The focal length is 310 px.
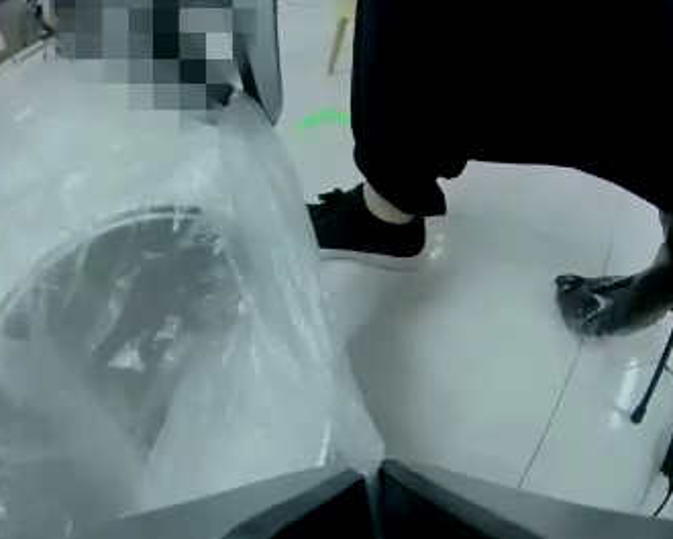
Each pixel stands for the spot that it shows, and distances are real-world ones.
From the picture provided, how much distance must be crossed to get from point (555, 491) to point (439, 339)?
29.7 cm

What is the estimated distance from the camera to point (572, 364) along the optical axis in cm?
42.5

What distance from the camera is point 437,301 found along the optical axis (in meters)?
0.502

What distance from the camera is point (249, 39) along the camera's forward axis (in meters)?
0.143

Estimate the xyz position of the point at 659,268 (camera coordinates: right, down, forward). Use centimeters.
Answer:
(46.6, -2.0, 31.2)

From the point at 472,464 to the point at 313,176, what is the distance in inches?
25.02

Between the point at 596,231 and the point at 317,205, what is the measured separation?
0.687m

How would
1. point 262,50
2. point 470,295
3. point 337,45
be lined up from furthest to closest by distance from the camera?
point 337,45 > point 470,295 > point 262,50

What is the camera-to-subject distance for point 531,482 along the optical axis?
0.319 m

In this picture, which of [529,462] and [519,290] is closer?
[529,462]

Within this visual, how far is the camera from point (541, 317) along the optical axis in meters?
0.481

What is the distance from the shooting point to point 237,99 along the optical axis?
16.3cm

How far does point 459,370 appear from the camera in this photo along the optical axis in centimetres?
42.8

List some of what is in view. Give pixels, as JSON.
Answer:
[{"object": "film", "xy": [268, 292]}]

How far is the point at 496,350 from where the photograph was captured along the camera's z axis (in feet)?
1.466

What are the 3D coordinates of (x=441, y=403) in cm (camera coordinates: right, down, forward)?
(15.0, 19.2, 39.9)

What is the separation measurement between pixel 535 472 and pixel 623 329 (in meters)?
0.262

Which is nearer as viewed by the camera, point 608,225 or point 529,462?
point 529,462
